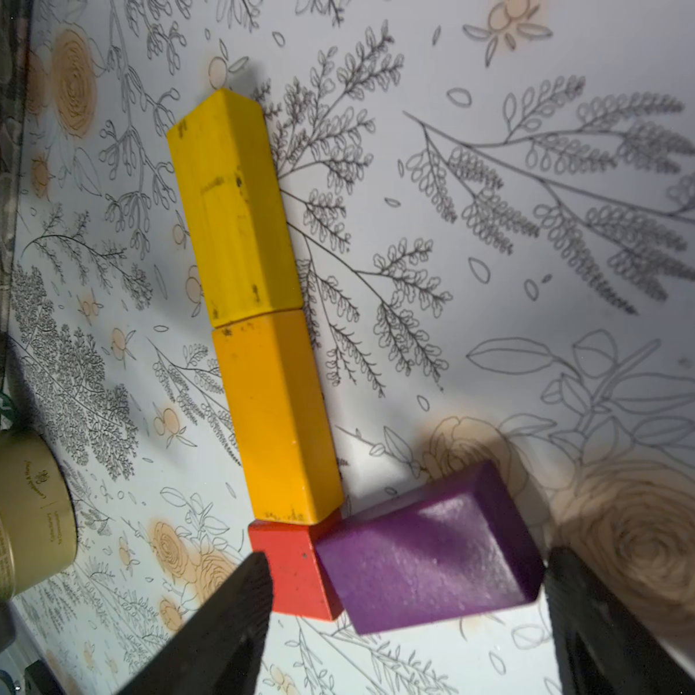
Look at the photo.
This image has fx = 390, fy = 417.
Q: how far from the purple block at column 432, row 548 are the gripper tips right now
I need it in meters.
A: 0.008
